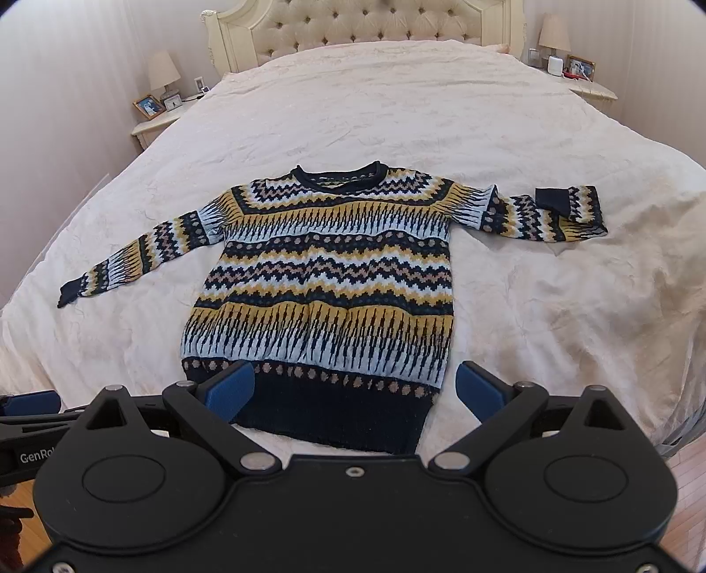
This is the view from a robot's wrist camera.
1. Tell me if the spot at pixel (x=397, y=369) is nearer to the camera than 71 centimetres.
Yes.
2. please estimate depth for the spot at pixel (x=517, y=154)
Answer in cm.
62.8 centimetres.
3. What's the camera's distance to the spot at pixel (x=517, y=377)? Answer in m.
0.340 metres.
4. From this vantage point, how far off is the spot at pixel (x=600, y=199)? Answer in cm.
45.8 centimetres.
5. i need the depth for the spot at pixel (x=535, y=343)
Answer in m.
0.361 metres.
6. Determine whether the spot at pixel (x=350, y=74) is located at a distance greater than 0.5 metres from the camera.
Yes.
